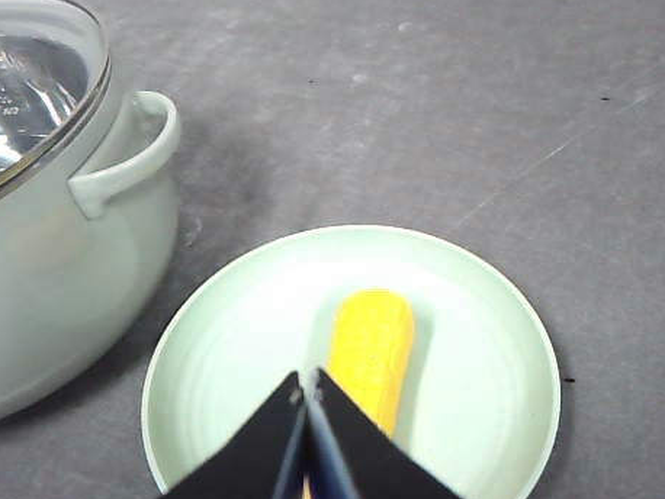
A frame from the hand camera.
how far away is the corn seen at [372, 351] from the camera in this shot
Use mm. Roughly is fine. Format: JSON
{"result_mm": 307}
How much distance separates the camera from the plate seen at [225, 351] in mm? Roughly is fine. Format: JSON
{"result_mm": 359}
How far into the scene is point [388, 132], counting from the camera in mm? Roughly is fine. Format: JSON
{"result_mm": 488}
